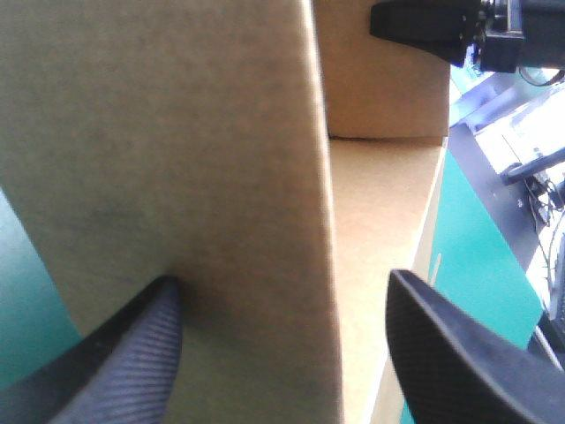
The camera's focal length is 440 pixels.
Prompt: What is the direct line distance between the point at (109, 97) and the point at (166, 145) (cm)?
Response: 1.6cm

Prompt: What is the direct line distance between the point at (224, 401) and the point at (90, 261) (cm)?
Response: 6.2cm

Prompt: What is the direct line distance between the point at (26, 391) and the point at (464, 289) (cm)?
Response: 69.5cm

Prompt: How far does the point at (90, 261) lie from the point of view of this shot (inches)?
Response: 5.3in

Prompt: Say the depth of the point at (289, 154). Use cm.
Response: 8.6cm

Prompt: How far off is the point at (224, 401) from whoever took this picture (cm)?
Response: 14.1cm

